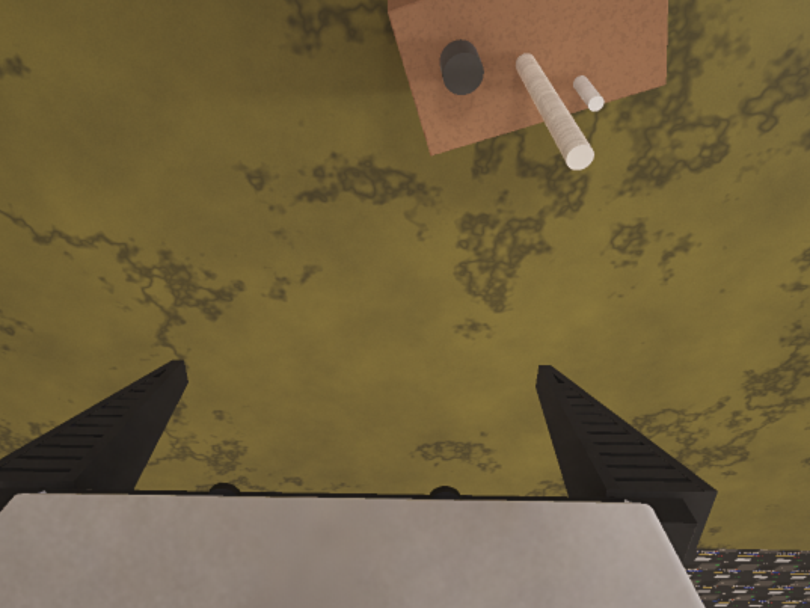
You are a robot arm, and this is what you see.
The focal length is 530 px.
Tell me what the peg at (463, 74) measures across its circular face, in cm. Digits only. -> 1.2
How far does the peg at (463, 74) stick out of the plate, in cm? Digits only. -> 1.3
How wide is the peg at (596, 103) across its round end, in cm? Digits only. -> 0.5
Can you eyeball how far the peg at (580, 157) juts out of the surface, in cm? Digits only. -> 6.4
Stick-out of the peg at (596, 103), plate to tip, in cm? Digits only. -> 1.7
